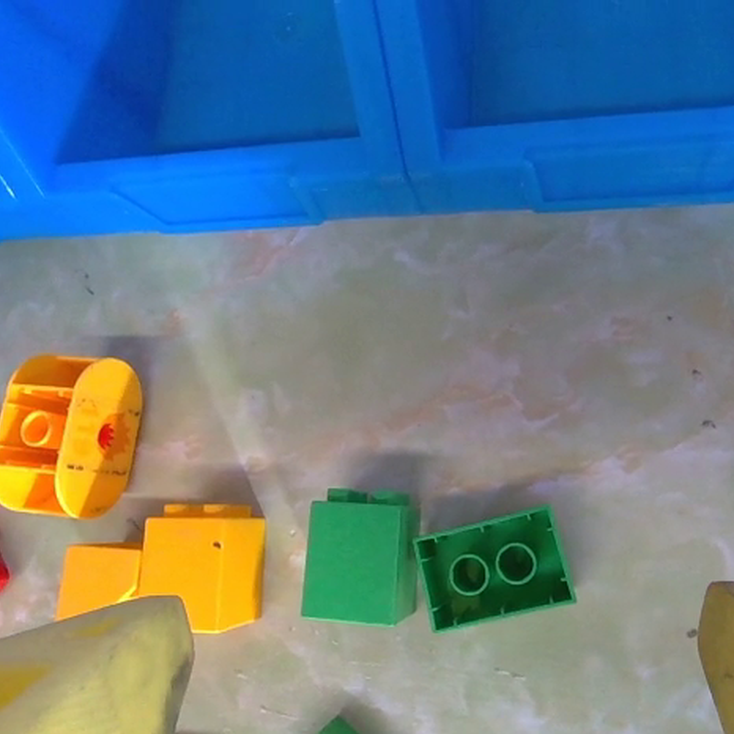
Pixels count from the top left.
Drag the orange-yellow lego near x=199, y=555 horizontally toward the nearest side edge of the frame. Which of its sides is at the back, left or right? -> right
If the robot kept only the left half of the image, would the orange-yellow lego near x=199, y=555 still be visible? -> yes
